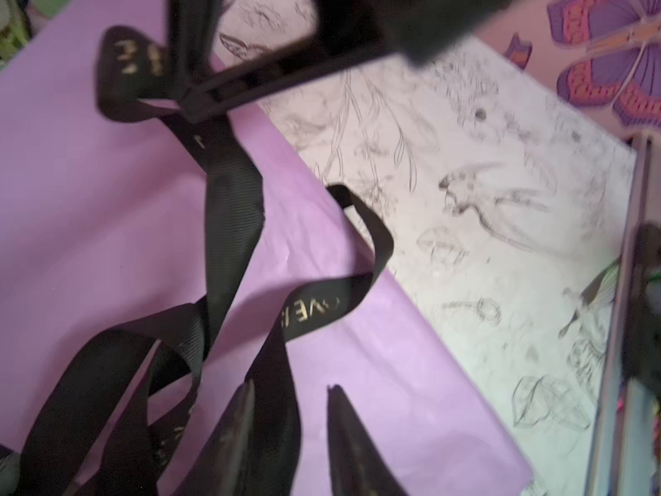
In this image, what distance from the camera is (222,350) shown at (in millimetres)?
150

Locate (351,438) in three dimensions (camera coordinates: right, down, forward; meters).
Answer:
(0.004, 0.043, 0.070)

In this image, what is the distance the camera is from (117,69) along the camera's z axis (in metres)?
0.081

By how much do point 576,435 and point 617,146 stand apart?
16.04 inches

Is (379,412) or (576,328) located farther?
(576,328)

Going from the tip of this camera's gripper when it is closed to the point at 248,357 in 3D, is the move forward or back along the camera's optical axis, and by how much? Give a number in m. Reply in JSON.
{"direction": "forward", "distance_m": 0.058}

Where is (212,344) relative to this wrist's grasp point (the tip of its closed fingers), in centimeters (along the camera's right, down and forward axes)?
(-3.7, -1.0, 2.2)

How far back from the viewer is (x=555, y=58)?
0.493 meters

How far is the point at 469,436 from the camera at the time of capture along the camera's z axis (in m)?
0.177

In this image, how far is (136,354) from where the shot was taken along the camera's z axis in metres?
0.118

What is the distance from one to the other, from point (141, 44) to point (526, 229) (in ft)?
1.132

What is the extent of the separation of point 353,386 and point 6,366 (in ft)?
0.589

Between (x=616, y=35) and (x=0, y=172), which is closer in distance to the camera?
(x=0, y=172)

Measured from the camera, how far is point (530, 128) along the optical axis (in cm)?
40.1

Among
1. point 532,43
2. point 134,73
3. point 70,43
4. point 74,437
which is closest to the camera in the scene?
point 134,73

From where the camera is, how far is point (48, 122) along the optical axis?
0.470 feet

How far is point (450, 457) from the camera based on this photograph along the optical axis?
6.62 inches

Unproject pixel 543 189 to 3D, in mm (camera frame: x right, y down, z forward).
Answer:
(232, -61, 351)

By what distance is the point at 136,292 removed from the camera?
14.7 cm

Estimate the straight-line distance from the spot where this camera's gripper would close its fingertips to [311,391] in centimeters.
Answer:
6.7

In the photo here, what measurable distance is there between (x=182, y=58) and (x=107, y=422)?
144mm

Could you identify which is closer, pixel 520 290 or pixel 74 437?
pixel 74 437

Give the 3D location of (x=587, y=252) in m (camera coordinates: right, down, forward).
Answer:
(0.257, 0.004, 0.328)

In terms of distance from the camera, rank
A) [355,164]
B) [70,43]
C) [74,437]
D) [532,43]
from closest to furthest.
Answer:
[74,437]
[70,43]
[355,164]
[532,43]

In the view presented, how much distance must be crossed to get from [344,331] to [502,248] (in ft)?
0.641

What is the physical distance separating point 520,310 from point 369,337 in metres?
0.160

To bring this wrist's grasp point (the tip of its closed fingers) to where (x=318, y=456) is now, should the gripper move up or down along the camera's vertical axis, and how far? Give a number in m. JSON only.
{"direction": "down", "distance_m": 0.052}
